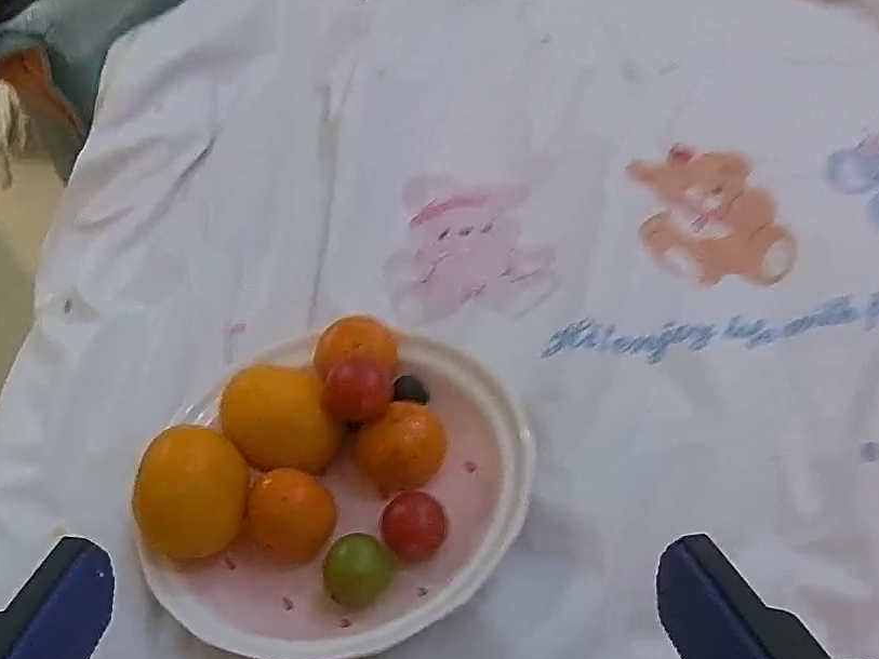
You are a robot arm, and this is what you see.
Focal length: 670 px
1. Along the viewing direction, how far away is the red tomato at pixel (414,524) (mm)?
Close to 287 millimeters.
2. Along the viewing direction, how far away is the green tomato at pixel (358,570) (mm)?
Close to 277 millimeters.
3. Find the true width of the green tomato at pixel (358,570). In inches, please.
Just about 1.2 inches.
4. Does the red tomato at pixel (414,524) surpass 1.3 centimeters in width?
yes
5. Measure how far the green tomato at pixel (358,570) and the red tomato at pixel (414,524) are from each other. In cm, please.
My estimate is 3.2 centimeters.
